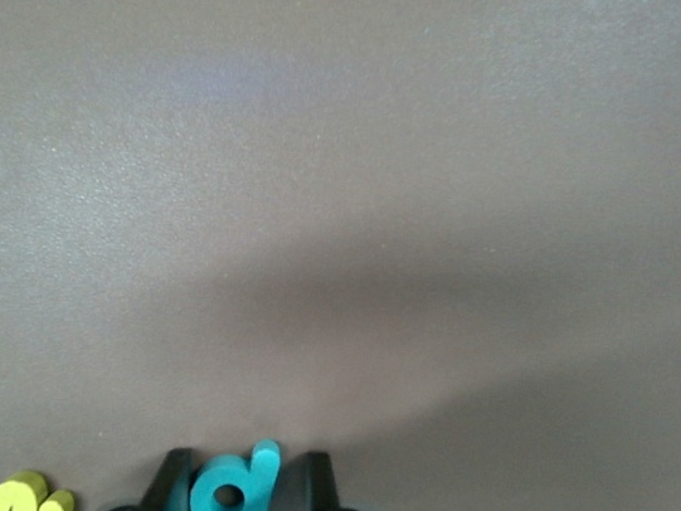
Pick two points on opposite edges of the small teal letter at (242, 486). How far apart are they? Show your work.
True size ≈ 2.2 cm
Endpoints: (199, 475), (271, 495)
Size in pixels = √((271 - 199)² + (495 - 475)²) = 75 px
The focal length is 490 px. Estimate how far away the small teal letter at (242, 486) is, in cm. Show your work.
Depth = focal length × true size / size in pixels = 490 × 2.2 / 75 = 14.4 cm
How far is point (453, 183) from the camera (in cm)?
14.4
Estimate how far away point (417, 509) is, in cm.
15.7
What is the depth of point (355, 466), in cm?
15.5
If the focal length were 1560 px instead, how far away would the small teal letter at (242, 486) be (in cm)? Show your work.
Depth = focal length × true size / size in pixels = 1560 × 2.2 / 75 = 45.8 cm
